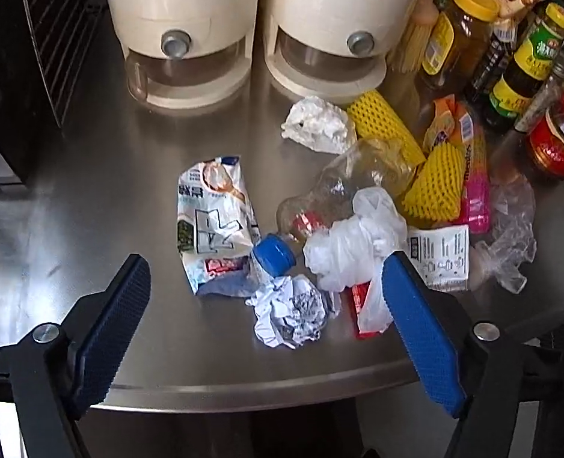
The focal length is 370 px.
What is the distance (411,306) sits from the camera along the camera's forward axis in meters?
0.098

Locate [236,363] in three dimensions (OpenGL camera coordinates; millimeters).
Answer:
(-34, -106, -274)

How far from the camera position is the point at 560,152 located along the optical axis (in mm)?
343

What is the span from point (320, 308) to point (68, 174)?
26.8 cm

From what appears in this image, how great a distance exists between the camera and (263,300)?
10.56 inches

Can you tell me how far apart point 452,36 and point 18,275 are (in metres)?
0.518

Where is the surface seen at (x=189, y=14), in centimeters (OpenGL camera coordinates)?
(-7.8, 17.7, -26.4)

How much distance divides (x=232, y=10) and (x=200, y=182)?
158 millimetres

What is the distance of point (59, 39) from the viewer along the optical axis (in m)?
0.297

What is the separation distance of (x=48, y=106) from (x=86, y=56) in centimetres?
12.3

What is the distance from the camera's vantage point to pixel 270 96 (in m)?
0.395

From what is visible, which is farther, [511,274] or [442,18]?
[442,18]

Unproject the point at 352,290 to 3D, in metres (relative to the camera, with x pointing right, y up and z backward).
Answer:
(0.060, -0.054, -0.312)

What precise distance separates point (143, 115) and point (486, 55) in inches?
16.89

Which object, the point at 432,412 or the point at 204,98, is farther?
the point at 432,412

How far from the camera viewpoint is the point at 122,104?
1.206 feet

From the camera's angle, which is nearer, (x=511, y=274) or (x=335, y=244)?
(x=335, y=244)

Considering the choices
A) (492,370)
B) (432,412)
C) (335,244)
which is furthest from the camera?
(432,412)

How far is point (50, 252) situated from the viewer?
0.287 m

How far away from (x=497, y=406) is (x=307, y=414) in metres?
0.816

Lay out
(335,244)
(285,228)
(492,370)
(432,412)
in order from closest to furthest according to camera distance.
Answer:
(492,370), (335,244), (285,228), (432,412)

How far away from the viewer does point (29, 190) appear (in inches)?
12.12

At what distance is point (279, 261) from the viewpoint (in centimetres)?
26.7
